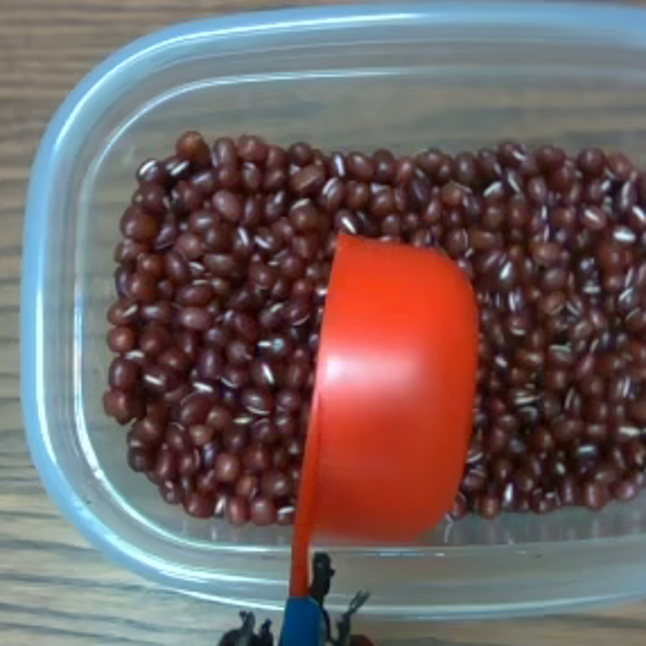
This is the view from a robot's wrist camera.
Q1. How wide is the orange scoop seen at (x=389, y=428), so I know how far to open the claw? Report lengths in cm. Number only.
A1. 2.9

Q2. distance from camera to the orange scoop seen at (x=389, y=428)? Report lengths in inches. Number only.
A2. 5.1

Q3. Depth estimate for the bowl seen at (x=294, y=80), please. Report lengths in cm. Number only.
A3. 15.9

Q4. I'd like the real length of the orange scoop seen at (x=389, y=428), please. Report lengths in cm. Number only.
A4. 5.5

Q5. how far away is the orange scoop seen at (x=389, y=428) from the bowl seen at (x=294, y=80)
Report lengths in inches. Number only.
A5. 3.3

